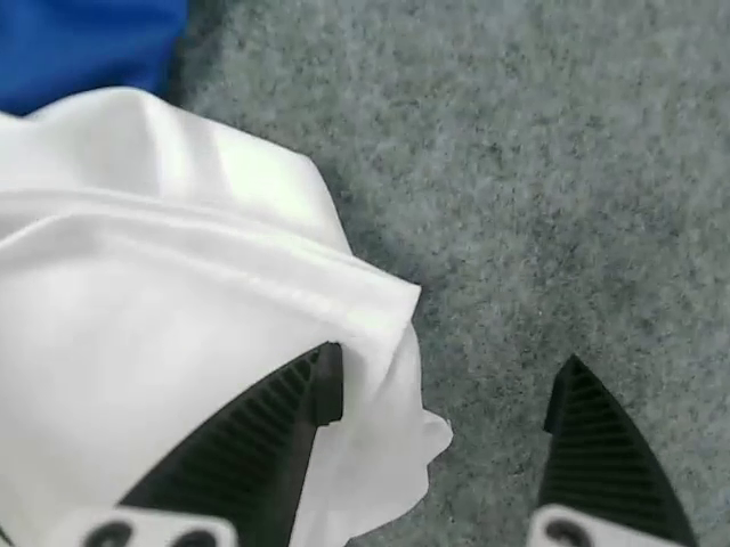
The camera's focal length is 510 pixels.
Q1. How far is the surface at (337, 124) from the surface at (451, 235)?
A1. 4.9 centimetres.

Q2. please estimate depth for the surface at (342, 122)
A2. 15.2 centimetres.

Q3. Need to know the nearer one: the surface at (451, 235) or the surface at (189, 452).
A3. The surface at (189, 452).

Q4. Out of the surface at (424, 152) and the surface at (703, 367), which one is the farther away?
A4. The surface at (703, 367).

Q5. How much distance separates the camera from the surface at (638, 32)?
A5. 16.3 centimetres.

